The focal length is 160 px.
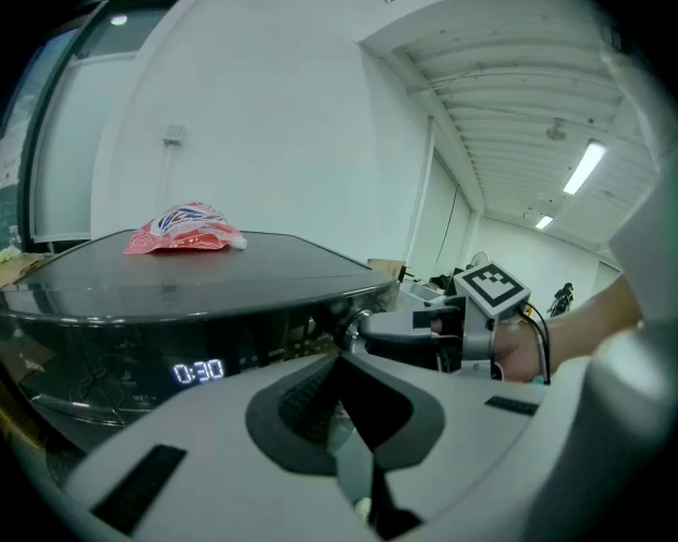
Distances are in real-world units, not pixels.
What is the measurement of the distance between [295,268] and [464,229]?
458.2cm

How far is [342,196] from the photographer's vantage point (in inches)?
38.94

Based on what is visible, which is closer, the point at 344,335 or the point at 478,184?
the point at 344,335

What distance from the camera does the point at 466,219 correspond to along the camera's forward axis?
3.322 metres

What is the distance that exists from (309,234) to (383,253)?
76.0 centimetres

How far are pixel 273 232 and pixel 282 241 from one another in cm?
41.9

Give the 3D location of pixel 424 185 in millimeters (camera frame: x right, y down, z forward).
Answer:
(889, -881, 1470)

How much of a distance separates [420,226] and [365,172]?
129.4 cm

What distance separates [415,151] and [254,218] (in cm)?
155.0

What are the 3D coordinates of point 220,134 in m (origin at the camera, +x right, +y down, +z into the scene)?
(-0.525, -0.611, 0.500)

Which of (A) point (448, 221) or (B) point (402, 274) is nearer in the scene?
(B) point (402, 274)

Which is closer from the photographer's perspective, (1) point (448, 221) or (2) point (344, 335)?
(2) point (344, 335)

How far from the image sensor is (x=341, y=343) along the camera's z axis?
190 millimetres

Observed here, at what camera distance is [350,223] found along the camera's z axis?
1107 millimetres

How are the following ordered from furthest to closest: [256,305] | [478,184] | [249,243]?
[478,184] > [249,243] > [256,305]

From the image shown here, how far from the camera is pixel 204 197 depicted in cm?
56.6

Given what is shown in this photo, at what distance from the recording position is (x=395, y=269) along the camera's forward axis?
1565 mm

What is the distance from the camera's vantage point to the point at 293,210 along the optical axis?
2.755ft

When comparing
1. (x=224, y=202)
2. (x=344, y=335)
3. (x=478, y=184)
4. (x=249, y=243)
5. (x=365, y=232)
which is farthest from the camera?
(x=478, y=184)

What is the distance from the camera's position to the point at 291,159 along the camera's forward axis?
73.2 cm

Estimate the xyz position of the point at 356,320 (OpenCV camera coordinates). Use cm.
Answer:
(2.1, 6.0, 19.2)

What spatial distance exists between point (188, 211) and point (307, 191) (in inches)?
26.94

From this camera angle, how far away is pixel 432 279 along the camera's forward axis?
115.35 inches
